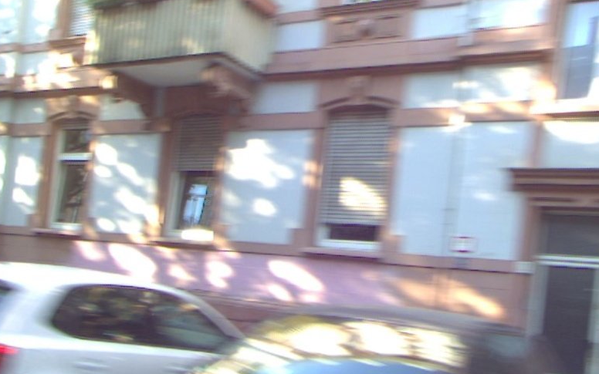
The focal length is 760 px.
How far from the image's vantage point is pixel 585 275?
9.71m

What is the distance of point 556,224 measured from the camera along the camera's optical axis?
33.1 feet

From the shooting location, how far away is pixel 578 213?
32.5 ft

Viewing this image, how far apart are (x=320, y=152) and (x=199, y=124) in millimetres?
2792

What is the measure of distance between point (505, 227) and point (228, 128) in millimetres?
5296

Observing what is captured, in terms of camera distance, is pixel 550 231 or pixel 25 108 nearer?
pixel 550 231

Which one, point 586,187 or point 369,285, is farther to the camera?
point 369,285

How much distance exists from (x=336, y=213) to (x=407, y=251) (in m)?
1.50

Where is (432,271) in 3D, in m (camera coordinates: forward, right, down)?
(10.81, 1.92, 1.15)

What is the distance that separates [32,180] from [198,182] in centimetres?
337

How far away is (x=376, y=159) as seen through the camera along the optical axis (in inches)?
469

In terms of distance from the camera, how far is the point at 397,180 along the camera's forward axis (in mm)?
11365

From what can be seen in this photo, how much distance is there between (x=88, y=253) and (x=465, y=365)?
12.0m

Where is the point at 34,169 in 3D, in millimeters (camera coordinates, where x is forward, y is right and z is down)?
(16136, -5399, -309)

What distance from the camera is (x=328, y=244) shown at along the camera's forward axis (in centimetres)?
1213

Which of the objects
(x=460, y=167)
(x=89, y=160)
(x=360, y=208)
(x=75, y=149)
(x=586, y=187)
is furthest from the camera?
(x=75, y=149)

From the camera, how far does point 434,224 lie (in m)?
11.0

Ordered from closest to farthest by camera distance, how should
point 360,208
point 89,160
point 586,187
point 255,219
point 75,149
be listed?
point 586,187
point 360,208
point 255,219
point 89,160
point 75,149

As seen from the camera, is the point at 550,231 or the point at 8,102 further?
the point at 8,102

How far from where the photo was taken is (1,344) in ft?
14.6

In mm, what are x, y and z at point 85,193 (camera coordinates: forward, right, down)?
(15055, -4101, 144)

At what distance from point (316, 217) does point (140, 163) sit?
158 inches

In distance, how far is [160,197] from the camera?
14.1 m
